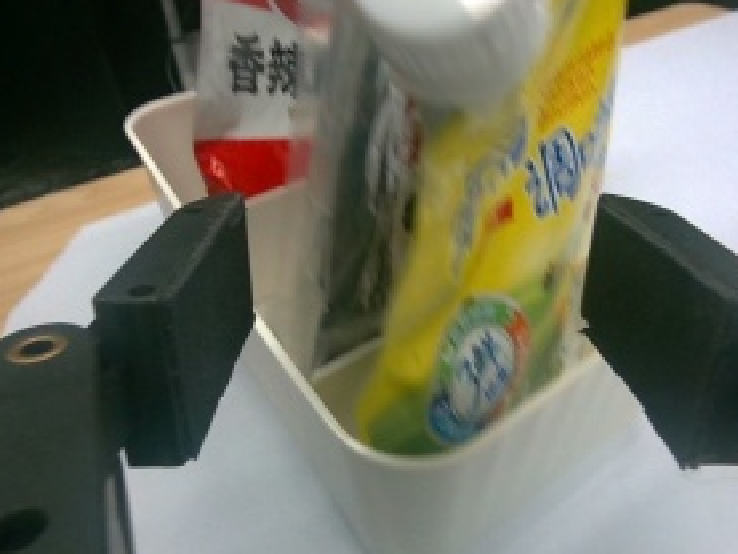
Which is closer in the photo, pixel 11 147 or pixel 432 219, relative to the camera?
pixel 432 219

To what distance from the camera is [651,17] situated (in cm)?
65.1

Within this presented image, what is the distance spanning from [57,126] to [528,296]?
172.5 centimetres

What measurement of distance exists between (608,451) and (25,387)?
21.1 centimetres

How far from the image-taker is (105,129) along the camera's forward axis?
1632 millimetres

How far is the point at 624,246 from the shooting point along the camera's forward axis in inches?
3.77

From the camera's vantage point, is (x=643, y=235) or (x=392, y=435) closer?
(x=643, y=235)

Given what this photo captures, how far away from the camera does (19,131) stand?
1.548m

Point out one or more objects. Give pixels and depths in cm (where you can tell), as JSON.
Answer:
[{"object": "pouch", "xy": [512, 246], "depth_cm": 14.7}, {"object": "red-and-white packet", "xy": [249, 78], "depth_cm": 26.7}, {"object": "white cap", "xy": [446, 1]}]

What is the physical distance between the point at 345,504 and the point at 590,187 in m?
0.127

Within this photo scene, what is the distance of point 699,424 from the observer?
79 mm

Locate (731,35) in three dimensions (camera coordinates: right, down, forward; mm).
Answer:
(361, -240, 556)

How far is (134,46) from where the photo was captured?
5.202 feet

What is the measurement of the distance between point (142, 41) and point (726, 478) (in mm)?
1726

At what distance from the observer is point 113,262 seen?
1.149ft

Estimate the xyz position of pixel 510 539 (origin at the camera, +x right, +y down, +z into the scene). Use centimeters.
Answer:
(4.9, 9.1, 20.0)

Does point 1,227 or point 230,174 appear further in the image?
point 1,227

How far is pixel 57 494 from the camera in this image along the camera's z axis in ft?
0.180
